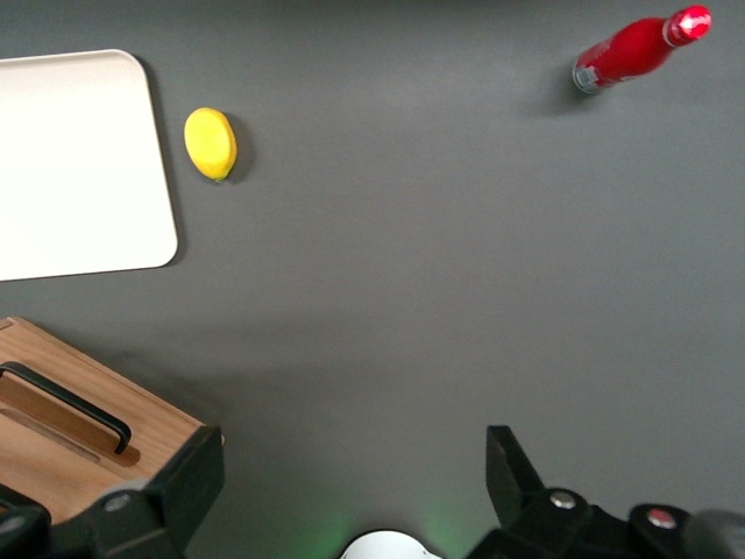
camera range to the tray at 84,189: 581 mm
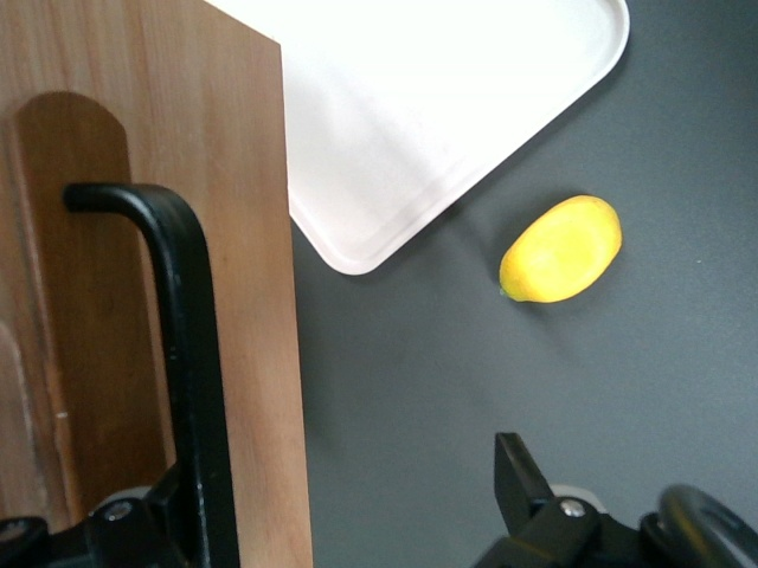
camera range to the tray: 334 mm
